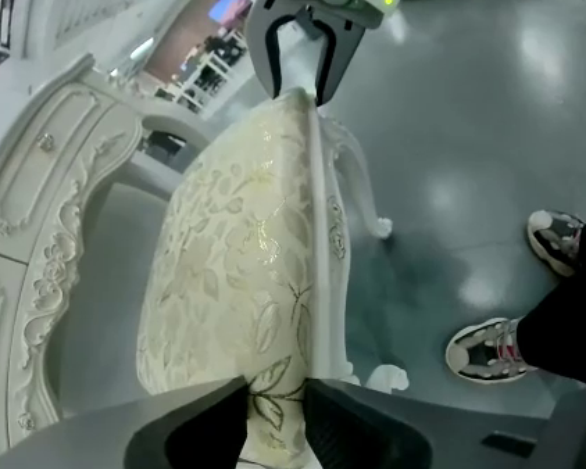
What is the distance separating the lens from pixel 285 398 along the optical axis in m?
0.080

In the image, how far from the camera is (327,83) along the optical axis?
209 millimetres

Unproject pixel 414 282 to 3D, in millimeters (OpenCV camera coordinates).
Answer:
(275, 99, 435)

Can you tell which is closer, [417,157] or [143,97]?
[143,97]

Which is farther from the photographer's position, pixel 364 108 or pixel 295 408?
pixel 364 108

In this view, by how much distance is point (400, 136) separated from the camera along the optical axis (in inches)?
24.42

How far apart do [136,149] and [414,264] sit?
664mm

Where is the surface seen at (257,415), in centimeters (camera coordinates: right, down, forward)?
(-1.6, 8.7, 7.7)

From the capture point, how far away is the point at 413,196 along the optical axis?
0.522 metres

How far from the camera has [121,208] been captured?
657 mm

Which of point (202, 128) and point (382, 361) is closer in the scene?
point (382, 361)

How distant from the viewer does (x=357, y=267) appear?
0.537 metres

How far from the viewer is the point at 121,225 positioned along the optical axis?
0.654 meters

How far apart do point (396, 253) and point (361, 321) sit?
0.608ft

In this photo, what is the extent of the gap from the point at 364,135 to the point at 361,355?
69.6 cm

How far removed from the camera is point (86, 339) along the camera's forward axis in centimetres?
45.3

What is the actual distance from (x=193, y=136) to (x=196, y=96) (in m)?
5.533
